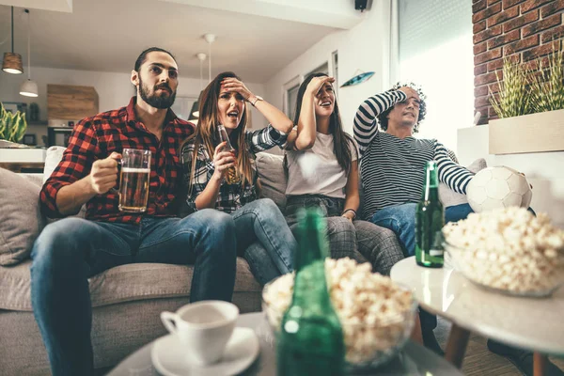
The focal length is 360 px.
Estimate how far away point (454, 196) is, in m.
1.90
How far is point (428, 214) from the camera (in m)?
0.88
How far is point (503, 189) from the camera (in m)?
1.51
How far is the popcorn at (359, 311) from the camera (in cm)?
49.4
